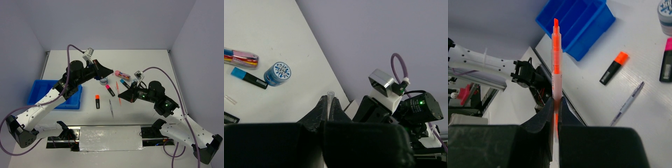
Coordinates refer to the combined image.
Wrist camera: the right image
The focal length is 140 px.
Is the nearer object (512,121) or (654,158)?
(654,158)

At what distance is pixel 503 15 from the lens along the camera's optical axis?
0.640 metres

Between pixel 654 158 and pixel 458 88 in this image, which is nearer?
pixel 654 158

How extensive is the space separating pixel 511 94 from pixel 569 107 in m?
0.440

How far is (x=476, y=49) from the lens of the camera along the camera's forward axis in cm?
67.9

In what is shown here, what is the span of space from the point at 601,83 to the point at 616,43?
5.29 inches

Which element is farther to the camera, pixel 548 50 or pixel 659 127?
pixel 548 50

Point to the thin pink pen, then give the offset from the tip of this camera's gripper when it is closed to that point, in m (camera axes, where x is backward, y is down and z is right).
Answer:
[556,56], offset (0.033, -0.042, 0.000)

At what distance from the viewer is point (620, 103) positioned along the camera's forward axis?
359mm

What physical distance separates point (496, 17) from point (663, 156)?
77.1 centimetres

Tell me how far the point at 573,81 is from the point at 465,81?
1232mm

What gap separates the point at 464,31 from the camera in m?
0.612

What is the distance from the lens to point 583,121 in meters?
0.417

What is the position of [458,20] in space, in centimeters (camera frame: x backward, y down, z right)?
(-58.0, -26.5, -44.6)

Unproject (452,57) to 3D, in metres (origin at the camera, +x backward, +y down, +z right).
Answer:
(-0.401, -0.075, -0.326)

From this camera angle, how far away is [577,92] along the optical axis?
464 millimetres

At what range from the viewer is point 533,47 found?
0.798 metres

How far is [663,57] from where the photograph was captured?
1.034 feet
